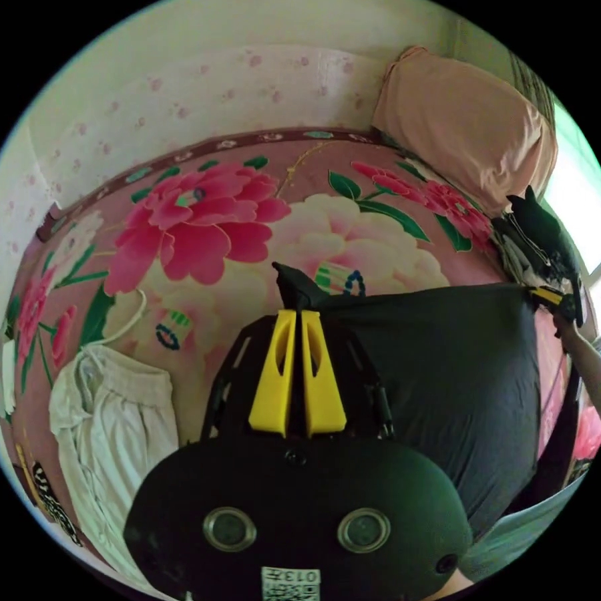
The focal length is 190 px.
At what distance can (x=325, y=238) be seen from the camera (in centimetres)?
36.6

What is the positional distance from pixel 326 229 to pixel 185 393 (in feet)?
1.276

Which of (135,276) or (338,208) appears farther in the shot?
(338,208)

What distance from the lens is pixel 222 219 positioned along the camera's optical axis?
39.0 centimetres

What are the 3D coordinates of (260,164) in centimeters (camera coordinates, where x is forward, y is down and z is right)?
(55.8, -47.9, -13.8)

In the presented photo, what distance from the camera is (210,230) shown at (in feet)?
1.211

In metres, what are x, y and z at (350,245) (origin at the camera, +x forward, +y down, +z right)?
(0.361, -0.111, 0.099)

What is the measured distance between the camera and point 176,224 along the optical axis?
15.24 inches

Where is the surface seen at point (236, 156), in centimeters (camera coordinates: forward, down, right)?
(61.1, -58.6, -25.8)

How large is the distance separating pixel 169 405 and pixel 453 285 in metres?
0.557

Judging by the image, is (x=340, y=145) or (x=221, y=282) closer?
(x=221, y=282)

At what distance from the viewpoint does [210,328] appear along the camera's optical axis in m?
0.261

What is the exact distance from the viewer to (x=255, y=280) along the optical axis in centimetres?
30.7

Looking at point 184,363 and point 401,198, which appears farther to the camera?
point 401,198

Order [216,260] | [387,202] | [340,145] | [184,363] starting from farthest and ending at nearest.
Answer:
1. [340,145]
2. [387,202]
3. [216,260]
4. [184,363]

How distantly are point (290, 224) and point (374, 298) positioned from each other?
227 millimetres

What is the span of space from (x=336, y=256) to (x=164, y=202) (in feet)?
1.790

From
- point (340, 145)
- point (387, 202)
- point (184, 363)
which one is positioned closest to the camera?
point (184, 363)

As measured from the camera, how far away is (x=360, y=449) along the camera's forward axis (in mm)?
45

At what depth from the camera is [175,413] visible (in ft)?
0.635

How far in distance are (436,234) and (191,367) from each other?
0.619 meters

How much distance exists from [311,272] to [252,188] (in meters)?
0.338

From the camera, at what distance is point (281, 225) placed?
1.253 ft
